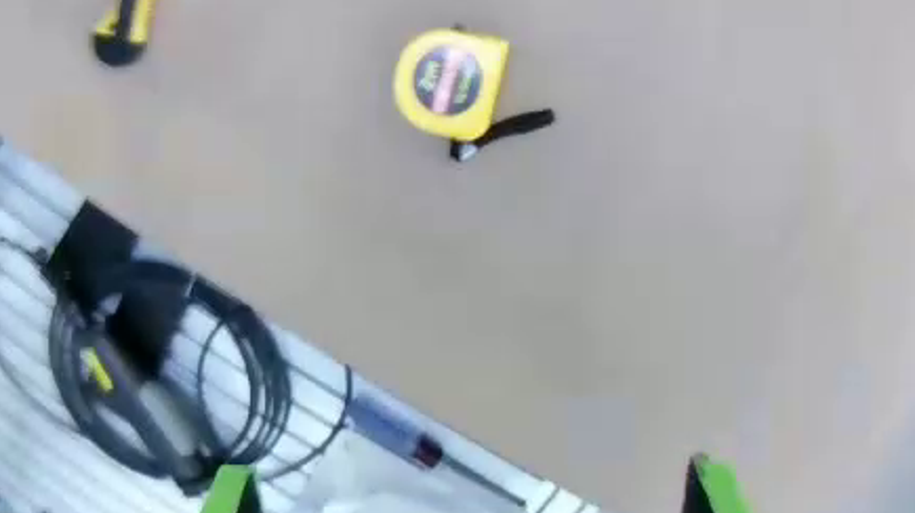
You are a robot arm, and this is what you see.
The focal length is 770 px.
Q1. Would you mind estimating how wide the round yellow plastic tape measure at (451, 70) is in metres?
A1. around 0.059 metres

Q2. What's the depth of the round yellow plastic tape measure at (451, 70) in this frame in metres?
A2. around 0.416 metres

